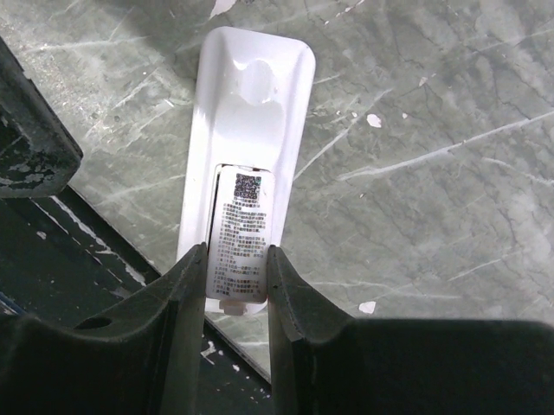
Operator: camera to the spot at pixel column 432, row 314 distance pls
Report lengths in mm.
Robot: 230 millimeters.
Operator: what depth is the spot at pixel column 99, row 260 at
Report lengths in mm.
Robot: 188 millimeters.
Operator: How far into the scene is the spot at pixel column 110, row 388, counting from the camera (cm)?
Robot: 5.2 centimeters.
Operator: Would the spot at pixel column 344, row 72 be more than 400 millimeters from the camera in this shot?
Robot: No.
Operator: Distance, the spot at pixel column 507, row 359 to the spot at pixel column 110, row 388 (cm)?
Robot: 4.9 centimeters.
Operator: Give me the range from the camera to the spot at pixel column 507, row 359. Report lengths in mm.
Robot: 32 millimeters.
